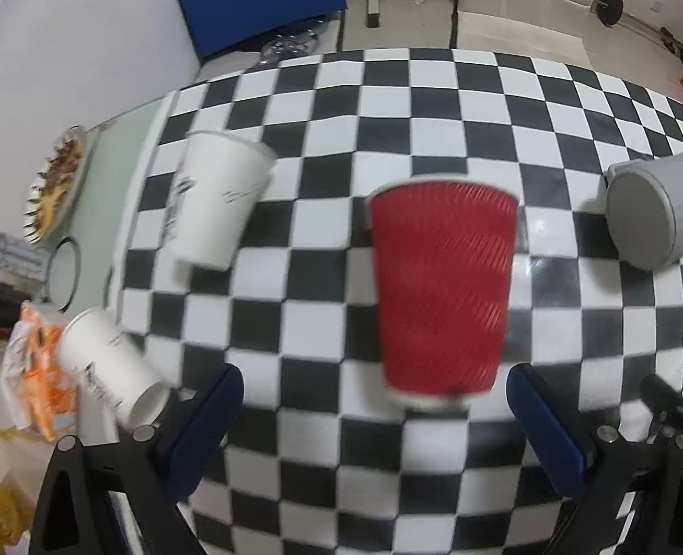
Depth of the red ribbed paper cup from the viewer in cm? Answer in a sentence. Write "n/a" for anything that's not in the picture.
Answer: Its depth is about 14.6 centimetres.
